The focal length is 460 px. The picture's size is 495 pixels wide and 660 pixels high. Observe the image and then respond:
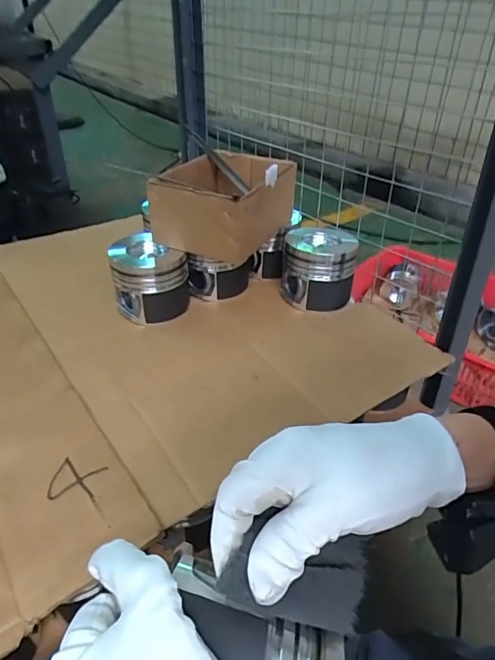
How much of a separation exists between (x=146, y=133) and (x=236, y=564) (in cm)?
254.4

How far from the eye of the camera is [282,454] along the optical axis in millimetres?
256

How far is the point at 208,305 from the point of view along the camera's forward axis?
0.718m

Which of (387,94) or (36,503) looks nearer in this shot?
(36,503)

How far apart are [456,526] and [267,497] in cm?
14.2

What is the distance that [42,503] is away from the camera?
433 mm

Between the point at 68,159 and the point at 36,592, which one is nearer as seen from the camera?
the point at 36,592

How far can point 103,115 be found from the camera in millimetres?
2503

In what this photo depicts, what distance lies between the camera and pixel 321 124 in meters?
0.684

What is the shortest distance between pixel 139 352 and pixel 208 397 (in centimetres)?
12.7

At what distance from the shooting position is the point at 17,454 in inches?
18.62

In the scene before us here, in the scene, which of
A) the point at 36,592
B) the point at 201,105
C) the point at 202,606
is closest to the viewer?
the point at 202,606

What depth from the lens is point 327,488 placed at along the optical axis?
240mm

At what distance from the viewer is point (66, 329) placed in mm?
674

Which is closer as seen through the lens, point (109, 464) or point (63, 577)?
point (63, 577)

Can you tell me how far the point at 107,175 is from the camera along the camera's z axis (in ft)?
6.964

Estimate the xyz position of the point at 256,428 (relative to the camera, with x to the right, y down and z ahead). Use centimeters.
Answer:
(1.0, 11.2, 52.1)

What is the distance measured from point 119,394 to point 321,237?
392 mm

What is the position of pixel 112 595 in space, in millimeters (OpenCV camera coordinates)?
(-66, 130, 226)

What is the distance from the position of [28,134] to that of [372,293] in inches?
44.86

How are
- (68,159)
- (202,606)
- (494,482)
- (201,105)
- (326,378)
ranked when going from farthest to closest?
1. (68,159)
2. (201,105)
3. (326,378)
4. (494,482)
5. (202,606)

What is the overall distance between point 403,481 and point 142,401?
0.369 metres

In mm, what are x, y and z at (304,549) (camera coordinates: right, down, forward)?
(30, 115, 243)
